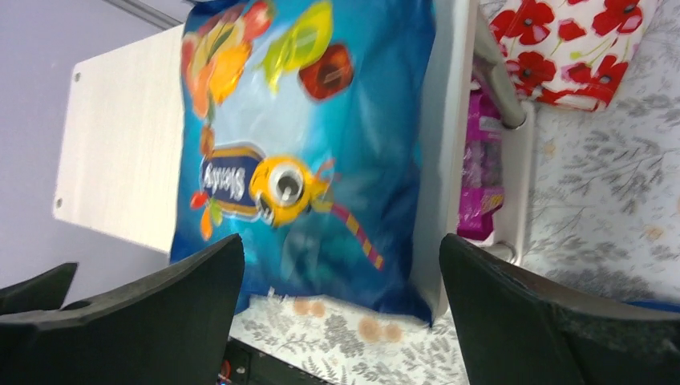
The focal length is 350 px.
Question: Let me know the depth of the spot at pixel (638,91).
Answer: About 396 mm

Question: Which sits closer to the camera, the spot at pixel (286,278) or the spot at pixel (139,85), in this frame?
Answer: The spot at pixel (286,278)

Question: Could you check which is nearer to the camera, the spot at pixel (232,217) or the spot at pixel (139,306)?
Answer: The spot at pixel (139,306)

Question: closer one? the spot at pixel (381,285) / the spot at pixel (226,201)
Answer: The spot at pixel (381,285)

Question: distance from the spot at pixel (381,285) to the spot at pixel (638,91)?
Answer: About 439 mm

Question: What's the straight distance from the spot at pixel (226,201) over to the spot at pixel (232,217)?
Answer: About 11 mm

